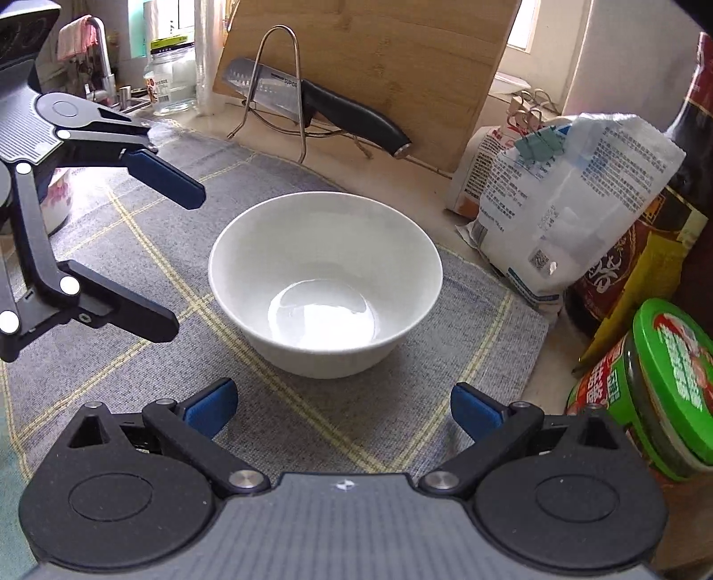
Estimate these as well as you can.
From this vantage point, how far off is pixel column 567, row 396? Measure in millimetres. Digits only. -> 167
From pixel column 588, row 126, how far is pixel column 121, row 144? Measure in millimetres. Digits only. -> 267
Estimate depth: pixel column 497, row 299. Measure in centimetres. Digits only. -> 20.4
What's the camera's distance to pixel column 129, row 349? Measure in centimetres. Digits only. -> 16.5
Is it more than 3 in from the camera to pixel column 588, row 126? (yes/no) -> yes
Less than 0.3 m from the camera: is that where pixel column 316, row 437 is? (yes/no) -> yes
